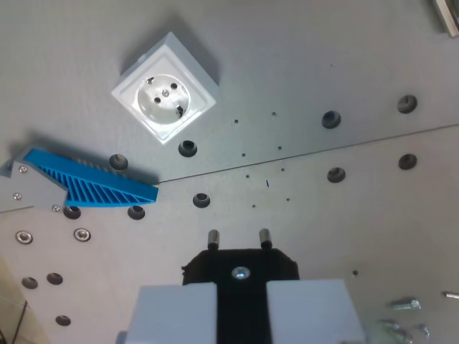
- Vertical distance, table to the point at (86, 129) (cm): 0.0
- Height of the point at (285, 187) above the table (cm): 0.0
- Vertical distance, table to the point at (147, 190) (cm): 1.8
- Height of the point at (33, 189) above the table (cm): 3.9
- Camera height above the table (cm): 38.5
